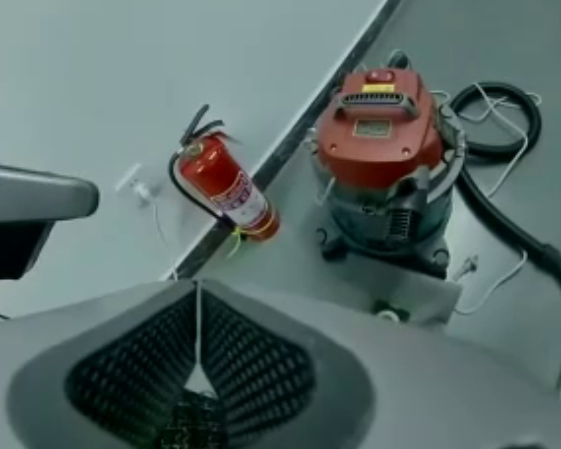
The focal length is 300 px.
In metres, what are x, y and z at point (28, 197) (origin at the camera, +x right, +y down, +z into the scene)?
(-0.137, -0.006, 0.127)

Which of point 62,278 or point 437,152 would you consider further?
point 62,278

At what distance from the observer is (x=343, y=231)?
80.3cm

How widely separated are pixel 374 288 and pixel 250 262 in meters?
0.383

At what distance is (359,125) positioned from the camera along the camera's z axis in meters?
0.516

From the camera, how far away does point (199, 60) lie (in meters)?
0.632

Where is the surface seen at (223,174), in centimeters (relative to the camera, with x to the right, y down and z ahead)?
(-13.5, -11.8, 70.3)

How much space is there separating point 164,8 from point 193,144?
327mm

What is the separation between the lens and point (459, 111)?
3.033 ft

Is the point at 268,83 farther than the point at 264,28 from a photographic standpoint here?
Yes

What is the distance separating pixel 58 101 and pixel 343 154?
564 millimetres

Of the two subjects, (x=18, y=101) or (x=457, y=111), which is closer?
(x=18, y=101)

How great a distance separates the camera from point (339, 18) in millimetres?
956

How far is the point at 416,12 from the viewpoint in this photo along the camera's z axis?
117.9 centimetres

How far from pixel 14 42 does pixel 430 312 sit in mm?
1051

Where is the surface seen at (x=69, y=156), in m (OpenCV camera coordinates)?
(-0.451, -0.127, 0.522)

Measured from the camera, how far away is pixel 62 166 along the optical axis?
1.702 feet

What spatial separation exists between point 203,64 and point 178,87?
0.095 m

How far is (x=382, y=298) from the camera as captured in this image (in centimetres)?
76.7

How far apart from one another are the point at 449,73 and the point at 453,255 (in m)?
0.680

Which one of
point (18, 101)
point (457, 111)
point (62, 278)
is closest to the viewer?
point (18, 101)

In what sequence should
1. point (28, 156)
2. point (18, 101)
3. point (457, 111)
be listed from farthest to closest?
point (457, 111) > point (28, 156) > point (18, 101)

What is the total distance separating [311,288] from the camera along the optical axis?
2.900 feet
